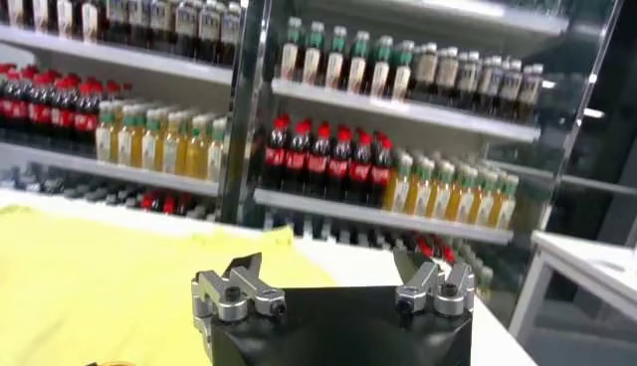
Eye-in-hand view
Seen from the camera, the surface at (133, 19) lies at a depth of 1.00 m.
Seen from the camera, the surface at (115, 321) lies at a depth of 0.32 m.
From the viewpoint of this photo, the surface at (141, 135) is 1.08 m away.
